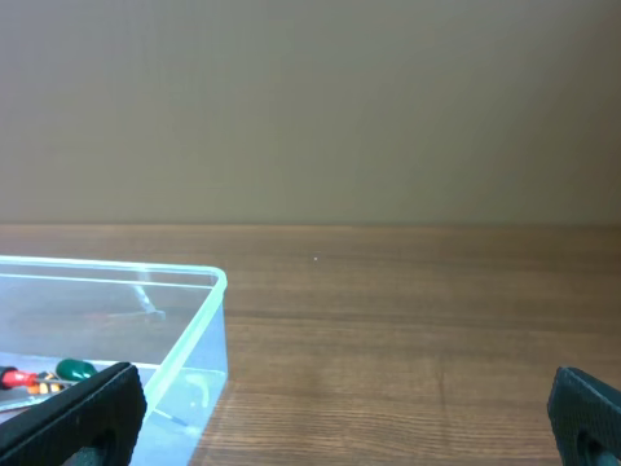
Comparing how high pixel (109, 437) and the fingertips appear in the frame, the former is lower.
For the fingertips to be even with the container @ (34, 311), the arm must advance 22.2 centimeters.
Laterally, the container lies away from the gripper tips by 27.0 centimeters left.
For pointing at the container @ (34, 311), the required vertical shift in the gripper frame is down.
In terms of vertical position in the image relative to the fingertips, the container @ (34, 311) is further up.
